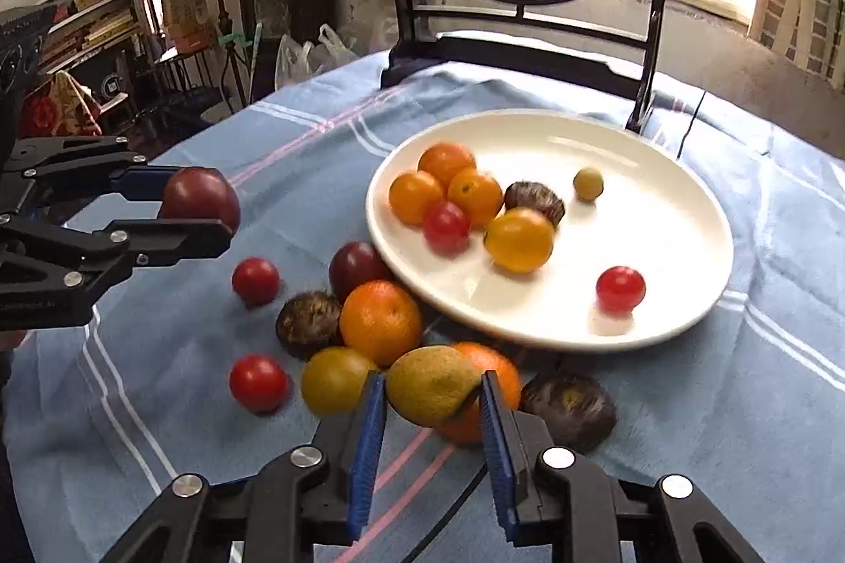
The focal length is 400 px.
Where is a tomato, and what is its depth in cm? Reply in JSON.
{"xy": [620, 286], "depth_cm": 20.1}
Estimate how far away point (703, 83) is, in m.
0.805
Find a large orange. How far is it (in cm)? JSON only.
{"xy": [382, 324], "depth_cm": 19.3}
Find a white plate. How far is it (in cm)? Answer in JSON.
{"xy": [656, 218], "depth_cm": 27.1}
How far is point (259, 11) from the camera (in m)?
1.424
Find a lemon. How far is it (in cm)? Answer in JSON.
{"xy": [429, 383], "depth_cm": 11.2}
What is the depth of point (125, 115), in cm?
266.7
